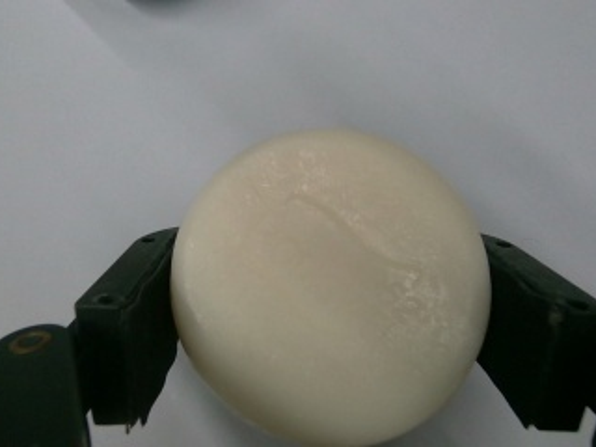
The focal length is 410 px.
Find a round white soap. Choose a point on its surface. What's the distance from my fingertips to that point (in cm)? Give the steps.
Where the fingertips would meet: at (310, 254), depth ~ 11.2 cm
Round white soap: at (332, 282), depth ~ 7.1 cm
Forward = object depth - fingertip depth = 7.1 - 11.2 = -4.1 cm
Right of the fingertips ~ 0.1 cm
Down from the fingertips ~ 0.2 cm
Distance = sqrt(forward**2 + right**2 + down**2) = sqrt((-4.1)**2 + 0.1**2 + 0.2**2) = 4.1 cm
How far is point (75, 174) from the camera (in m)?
0.129
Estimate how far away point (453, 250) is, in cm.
7.3
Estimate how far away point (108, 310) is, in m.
0.063
